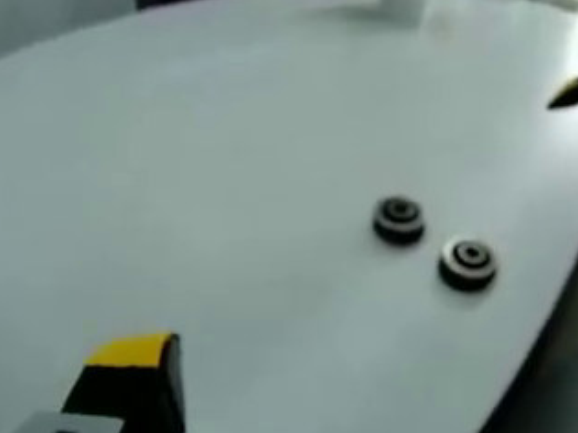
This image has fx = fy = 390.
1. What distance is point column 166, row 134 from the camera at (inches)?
17.3 in
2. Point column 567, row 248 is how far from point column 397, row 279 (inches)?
6.3 in
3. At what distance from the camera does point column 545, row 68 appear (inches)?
24.8 in
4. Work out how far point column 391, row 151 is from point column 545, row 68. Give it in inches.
20.6 in
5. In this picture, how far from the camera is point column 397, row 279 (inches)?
10.8 in
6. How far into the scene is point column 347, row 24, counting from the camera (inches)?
32.2 in
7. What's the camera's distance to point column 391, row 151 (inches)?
15.8 in
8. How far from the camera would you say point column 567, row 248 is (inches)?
10.8 in
